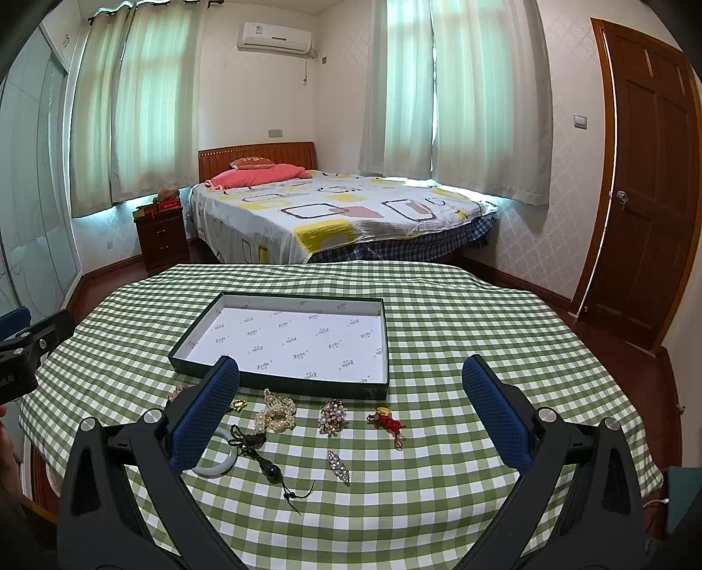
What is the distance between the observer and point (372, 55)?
1.74 m

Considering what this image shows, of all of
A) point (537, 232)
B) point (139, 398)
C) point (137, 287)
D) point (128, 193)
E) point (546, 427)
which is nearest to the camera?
point (546, 427)

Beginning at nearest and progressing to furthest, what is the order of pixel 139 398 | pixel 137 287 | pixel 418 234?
1. pixel 139 398
2. pixel 137 287
3. pixel 418 234

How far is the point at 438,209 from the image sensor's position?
1.35m

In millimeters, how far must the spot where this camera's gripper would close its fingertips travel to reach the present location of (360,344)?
312

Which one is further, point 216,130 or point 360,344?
point 216,130

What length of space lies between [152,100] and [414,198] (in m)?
2.47

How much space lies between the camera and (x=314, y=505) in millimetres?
199

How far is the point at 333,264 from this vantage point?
0.76 meters

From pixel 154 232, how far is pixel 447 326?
7.624 ft

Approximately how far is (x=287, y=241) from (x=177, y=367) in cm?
54.4

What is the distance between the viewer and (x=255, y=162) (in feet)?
7.24

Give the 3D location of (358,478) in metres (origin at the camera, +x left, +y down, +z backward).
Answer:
(-0.008, 0.206, -0.231)

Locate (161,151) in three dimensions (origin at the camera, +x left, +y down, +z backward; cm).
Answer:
(174.3, -120.2, -180.8)

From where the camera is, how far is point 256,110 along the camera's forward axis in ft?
7.68

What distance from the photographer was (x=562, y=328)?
455 mm

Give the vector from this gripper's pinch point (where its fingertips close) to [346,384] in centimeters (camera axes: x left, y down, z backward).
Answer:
(0.7, 8.8, -18.8)

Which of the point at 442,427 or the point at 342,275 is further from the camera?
the point at 342,275

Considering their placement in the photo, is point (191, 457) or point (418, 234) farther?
point (418, 234)

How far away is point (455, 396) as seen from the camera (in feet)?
1.09

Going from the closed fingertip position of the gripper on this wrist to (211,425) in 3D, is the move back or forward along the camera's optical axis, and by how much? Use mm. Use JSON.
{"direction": "back", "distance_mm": 52}

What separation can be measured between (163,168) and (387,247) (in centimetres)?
225.2

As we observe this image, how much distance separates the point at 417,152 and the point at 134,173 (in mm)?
2440

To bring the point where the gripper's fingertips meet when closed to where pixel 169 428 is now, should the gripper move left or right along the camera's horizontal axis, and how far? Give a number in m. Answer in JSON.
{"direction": "left", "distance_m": 0.056}

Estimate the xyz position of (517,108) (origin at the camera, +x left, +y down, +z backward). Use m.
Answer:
(-1.022, -1.079, -1.171)

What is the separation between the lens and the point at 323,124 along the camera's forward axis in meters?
2.68

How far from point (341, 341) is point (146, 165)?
8.352 ft
